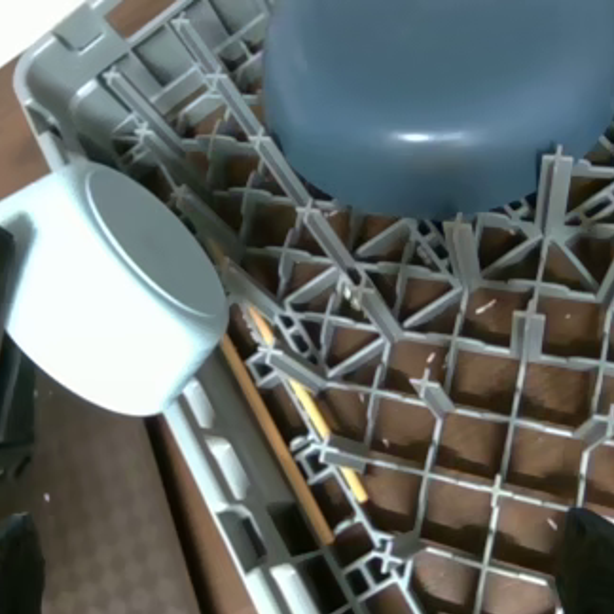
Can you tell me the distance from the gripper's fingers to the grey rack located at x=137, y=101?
Approximately 37.0 centimetres.
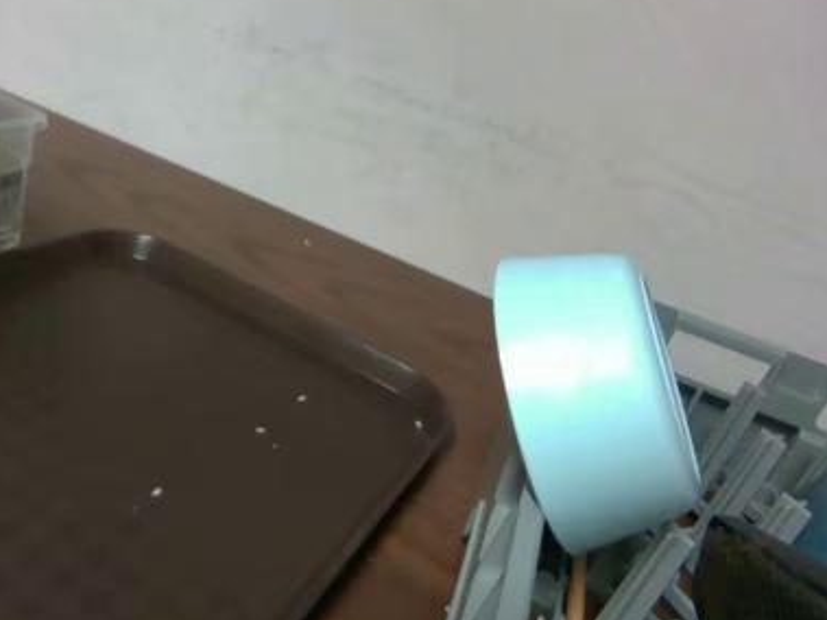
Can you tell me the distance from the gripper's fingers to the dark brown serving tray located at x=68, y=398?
Approximately 31.4 centimetres.
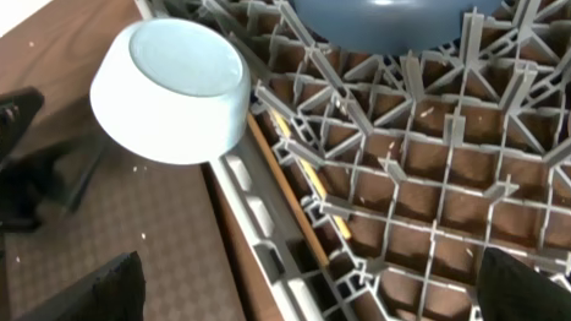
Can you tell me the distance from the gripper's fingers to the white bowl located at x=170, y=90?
Approximately 19.8 centimetres.
